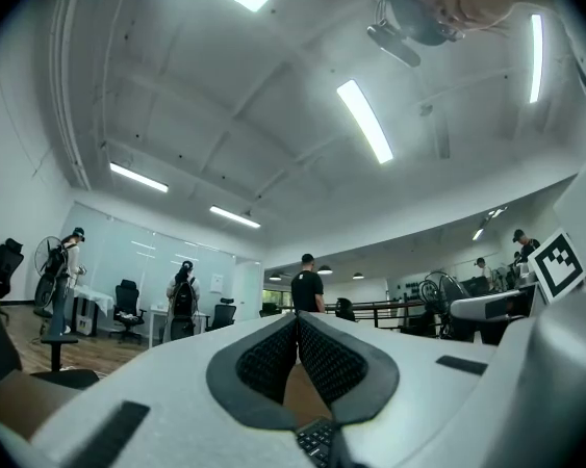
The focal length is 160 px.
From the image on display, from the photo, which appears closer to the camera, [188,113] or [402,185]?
[188,113]

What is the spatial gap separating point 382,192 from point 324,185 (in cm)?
136.4

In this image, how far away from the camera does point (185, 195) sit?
3706 millimetres

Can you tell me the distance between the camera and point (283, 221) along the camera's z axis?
4717mm

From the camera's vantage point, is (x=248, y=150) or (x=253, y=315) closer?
(x=248, y=150)

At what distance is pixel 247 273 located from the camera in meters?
4.730

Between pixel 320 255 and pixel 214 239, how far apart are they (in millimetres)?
2811

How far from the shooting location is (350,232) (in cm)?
317.6

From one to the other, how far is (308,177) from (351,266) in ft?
16.343

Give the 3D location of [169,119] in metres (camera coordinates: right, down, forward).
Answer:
(-2.161, -2.029, 1.962)

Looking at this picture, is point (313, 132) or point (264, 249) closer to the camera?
point (313, 132)

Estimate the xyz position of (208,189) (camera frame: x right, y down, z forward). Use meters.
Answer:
(-2.127, -1.125, 3.624)

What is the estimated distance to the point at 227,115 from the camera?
6.852 feet

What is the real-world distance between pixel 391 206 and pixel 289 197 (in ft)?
8.079

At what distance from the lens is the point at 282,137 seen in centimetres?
258.9

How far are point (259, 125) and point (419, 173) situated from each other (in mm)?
3076

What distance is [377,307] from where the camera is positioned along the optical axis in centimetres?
257.7

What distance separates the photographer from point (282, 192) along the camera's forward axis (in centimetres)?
395.2

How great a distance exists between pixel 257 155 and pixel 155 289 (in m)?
3.597

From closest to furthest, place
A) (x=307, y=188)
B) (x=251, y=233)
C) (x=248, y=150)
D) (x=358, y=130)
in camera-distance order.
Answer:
(x=358, y=130) < (x=248, y=150) < (x=307, y=188) < (x=251, y=233)

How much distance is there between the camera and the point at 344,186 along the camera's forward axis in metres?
3.651

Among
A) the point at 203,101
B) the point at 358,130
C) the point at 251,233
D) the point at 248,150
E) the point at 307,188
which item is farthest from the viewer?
the point at 251,233

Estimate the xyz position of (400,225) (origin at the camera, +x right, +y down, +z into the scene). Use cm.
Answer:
(191.3, -16.2, 250.4)
